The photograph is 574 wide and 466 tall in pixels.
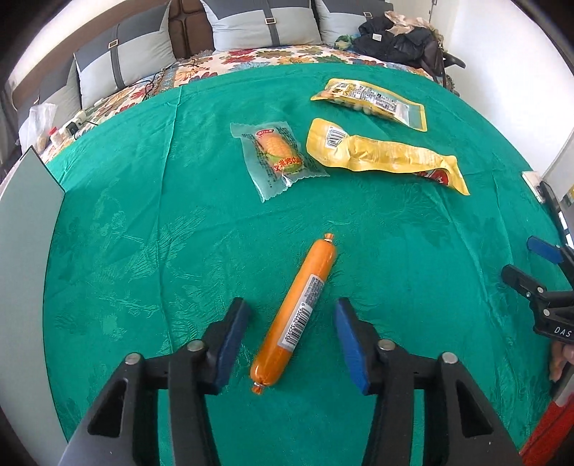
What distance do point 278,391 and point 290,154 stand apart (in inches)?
6.45

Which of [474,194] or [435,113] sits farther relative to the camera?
[435,113]

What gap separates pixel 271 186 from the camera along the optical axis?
0.162 m

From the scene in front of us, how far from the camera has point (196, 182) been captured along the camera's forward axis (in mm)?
174

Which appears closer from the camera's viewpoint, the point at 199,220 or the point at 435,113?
the point at 199,220

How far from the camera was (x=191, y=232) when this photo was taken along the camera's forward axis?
5.89 inches

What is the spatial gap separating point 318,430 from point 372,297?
8.7 cm

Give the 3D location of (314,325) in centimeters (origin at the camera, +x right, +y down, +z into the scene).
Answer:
(1.4, 4.5, 12.0)

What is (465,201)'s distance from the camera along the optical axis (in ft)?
0.552

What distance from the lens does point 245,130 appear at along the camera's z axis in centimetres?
18.3

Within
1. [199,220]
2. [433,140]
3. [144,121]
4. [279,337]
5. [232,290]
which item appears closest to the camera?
[279,337]

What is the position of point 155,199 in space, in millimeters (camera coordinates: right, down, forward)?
(-118, -41, 166)

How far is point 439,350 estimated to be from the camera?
0.356ft

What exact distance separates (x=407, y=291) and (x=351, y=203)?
0.253ft

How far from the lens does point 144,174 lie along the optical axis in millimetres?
183

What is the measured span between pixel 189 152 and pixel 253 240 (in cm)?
13.1

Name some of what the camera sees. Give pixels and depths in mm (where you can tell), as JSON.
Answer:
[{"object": "green cloth", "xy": [144, 233], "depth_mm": 149}, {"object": "grey-white board", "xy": [25, 251]}, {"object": "orange sausage stick", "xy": [300, 308], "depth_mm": 111}, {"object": "clear corn packet", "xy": [278, 154]}, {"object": "yellow-edged snack bag", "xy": [373, 102], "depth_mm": 215}, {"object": "long yellow packet", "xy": [384, 156], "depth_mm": 166}]

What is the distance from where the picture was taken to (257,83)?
0.283 meters
